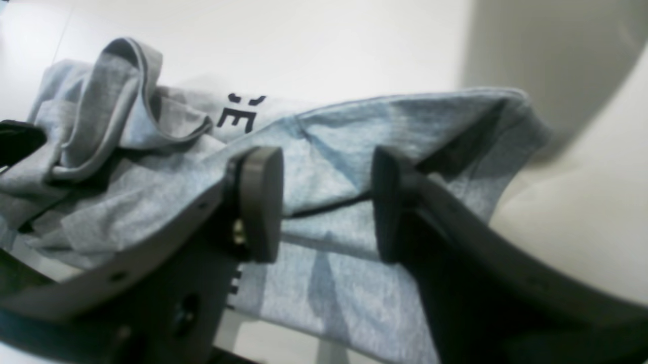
The 3D distance between the spot at pixel (524, 89) and the rumpled T-shirt @ (329, 147) comes to 0.14m.
The distance from the camera to the spot at pixel (305, 331) comes out to 0.19m.
The estimated depth of the spot at pixel (524, 89) from the camera is 0.19m.
The segment joining the spot at pixel (356, 334) and the spot at pixel (646, 115) has a length of 0.23m.
